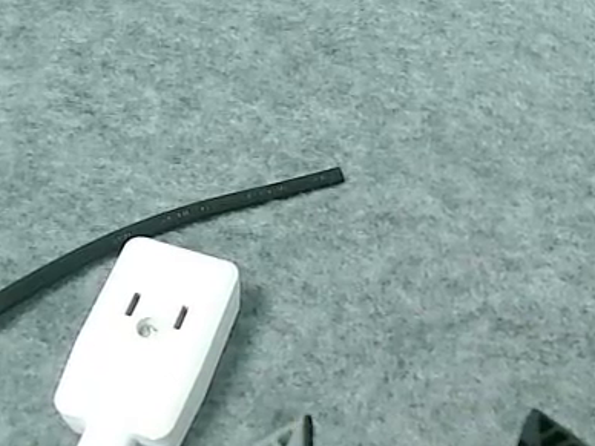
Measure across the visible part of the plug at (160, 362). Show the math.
Physical span: about 3.1 cm
Endpoints: (82, 331), (208, 382)
Span in the image = sqrt((208 - 82)^2 + (382 - 331)^2) = 136 px
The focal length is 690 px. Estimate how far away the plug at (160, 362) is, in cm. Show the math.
Depth = focal length * physical span / span in the image = 690 * 3.1 / 136 = 15.7 cm
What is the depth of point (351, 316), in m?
0.195
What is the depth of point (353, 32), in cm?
25.8
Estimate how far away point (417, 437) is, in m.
0.180
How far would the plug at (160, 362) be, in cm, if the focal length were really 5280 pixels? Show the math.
Depth = focal length * physical span / span in the image = 5280 * 3.1 / 136 = 120.4 cm
